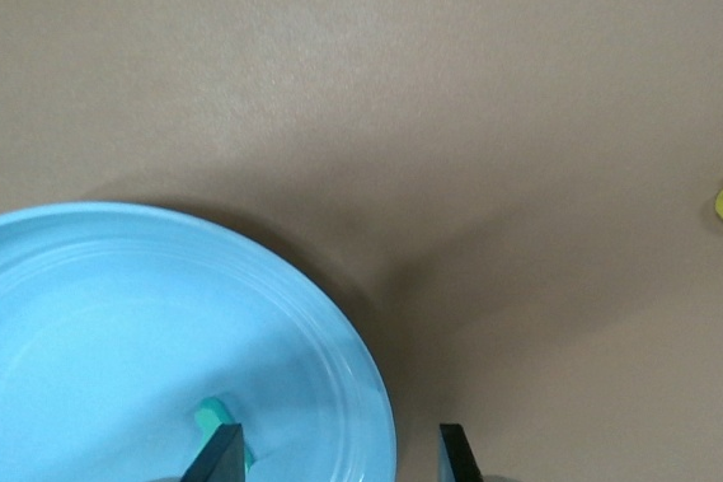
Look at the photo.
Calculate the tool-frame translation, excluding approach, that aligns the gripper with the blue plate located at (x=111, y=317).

left by 8.8 centimetres, up by 3.9 centimetres

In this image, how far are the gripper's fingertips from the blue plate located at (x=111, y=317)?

9.9 centimetres

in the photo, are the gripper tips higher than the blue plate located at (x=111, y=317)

no

